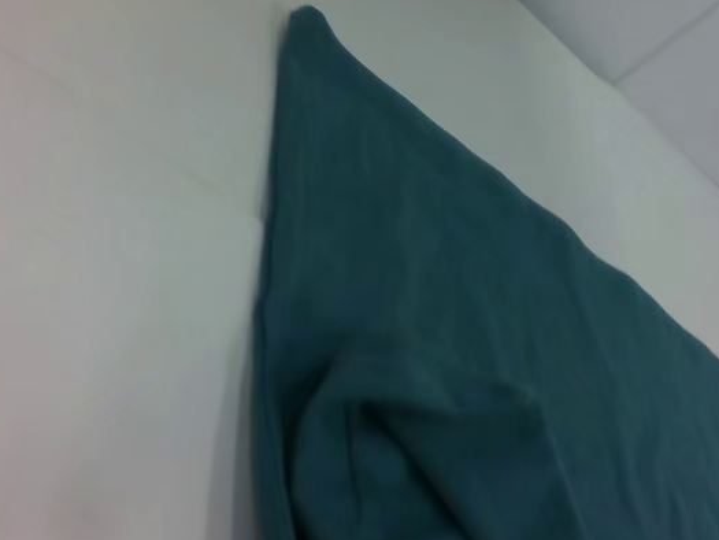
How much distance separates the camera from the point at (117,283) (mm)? 271 mm.
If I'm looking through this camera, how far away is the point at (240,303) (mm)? 308 mm.
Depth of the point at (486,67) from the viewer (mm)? 659 mm.
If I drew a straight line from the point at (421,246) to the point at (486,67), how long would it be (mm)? 284 mm.
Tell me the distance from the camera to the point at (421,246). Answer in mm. 425 mm.
